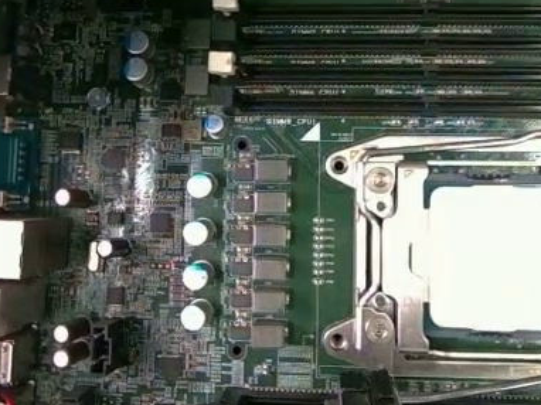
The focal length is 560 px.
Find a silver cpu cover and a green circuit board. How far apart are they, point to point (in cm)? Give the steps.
Silver cpu cover: at (490, 237), depth ≈ 16.9 cm
Green circuit board: at (129, 145), depth ≈ 18.7 cm
Difference across the image ≈ 11.8 cm
Depth difference = 18.7 - 16.9 = 1.8 cm
Straight-line distance = √(difference across the image² + depth difference²) = √(11.8² + 1.8²) = 11.9 cm
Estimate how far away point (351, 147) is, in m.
0.182
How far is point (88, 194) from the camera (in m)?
0.186
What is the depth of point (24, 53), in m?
0.188
